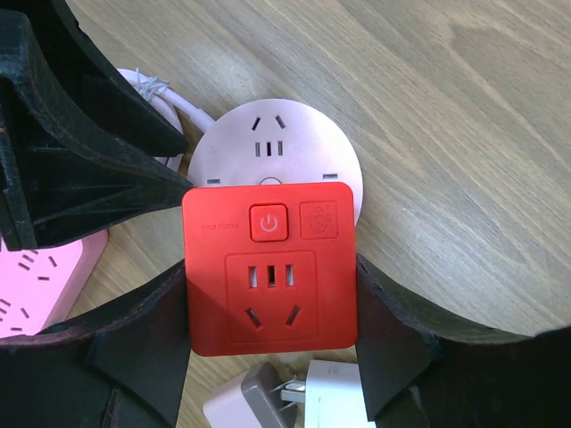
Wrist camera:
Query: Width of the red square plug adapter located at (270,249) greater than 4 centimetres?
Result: yes
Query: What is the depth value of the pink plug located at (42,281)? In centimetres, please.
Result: 22.3 centimetres
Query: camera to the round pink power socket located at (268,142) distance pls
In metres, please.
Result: 0.192 metres
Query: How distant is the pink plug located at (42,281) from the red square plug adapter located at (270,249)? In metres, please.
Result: 0.185 metres
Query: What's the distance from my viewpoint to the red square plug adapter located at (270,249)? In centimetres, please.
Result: 12.0 centimetres
